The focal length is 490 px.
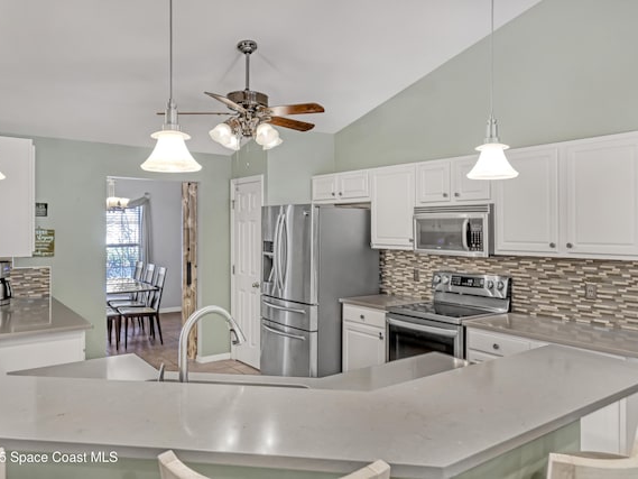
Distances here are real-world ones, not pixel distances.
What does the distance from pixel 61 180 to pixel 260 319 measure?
224 cm

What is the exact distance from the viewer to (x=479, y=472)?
4.36ft

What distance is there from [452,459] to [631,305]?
2475 mm

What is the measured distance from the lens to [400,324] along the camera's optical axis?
3679 mm

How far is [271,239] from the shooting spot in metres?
4.53

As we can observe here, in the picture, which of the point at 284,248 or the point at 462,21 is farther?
the point at 284,248

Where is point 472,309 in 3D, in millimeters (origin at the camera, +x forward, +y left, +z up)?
(3754, -1171, -530)

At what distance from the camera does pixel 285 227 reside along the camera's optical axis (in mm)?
4367

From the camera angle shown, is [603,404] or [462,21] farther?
[462,21]

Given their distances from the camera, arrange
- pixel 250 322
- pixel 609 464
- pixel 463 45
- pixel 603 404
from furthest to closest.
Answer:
1. pixel 250 322
2. pixel 463 45
3. pixel 603 404
4. pixel 609 464

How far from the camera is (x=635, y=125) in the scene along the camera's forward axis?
293cm

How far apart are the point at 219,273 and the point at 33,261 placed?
1.78m

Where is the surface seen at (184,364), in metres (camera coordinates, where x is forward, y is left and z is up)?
(1.79, 0.49, -0.45)

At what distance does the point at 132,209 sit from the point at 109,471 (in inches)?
311

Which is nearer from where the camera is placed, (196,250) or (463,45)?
(463,45)

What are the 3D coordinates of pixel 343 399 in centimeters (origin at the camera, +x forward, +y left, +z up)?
(143, -7, -46)

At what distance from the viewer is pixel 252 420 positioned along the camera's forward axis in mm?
1282

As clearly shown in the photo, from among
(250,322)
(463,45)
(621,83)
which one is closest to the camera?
(621,83)

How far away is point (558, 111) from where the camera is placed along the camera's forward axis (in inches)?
131

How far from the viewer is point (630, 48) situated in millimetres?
2963

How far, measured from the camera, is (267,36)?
3.31m

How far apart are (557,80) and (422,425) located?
293 cm

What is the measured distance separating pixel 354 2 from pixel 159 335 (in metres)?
4.80
